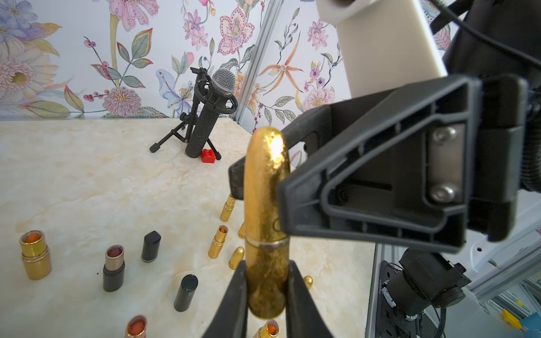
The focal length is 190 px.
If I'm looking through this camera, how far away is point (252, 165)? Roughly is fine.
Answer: About 7 cm from the camera.
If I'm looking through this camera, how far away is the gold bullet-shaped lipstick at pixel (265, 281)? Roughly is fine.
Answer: About 8 cm from the camera.
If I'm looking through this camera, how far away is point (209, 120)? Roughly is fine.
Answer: About 44 cm from the camera.
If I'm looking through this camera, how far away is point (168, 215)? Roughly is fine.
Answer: About 35 cm from the camera.
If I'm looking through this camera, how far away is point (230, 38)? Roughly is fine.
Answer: About 68 cm from the camera.
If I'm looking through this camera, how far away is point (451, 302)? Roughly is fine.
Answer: About 32 cm from the camera.
